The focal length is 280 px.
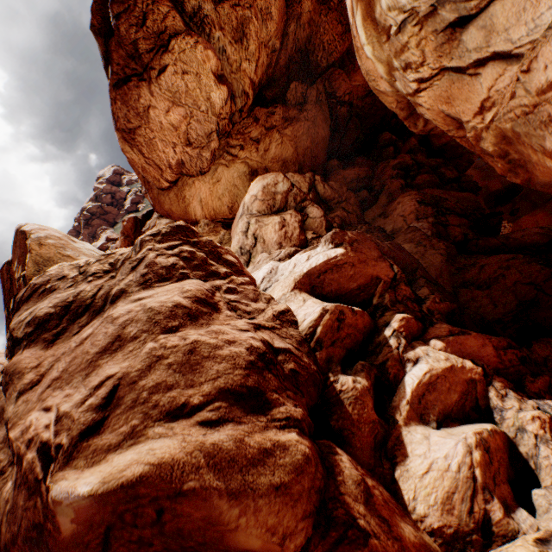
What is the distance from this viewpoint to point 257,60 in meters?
24.9

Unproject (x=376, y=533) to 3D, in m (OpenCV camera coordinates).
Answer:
(2.56, 6.57, 7.04)

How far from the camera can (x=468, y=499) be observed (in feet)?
26.7

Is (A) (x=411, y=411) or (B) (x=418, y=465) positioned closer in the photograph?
(B) (x=418, y=465)

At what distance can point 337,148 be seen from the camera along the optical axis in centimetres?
3606

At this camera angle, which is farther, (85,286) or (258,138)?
(258,138)

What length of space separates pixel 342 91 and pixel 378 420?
3407cm

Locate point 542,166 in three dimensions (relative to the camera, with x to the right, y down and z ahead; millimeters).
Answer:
(8594, -3524, 8914)

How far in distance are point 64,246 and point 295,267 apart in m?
24.6

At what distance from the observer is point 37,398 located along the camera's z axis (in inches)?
358

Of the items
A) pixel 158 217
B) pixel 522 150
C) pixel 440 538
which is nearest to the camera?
pixel 440 538

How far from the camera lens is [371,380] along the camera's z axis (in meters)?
10.9

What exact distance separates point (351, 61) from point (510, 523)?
37257 millimetres

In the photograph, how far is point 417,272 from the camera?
1769 cm

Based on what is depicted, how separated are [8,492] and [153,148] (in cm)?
2695

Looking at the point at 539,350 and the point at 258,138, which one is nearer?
the point at 539,350

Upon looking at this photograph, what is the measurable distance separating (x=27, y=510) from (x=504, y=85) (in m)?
18.0

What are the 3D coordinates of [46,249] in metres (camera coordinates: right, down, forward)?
(-20.77, -2.38, 24.94)

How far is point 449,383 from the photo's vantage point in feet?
35.0

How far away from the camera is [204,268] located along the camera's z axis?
14398 millimetres

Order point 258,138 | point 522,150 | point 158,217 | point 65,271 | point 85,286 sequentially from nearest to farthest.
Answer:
point 522,150 < point 85,286 < point 65,271 < point 258,138 < point 158,217

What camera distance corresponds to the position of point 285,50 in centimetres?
2672

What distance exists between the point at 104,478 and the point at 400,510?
8.69 m
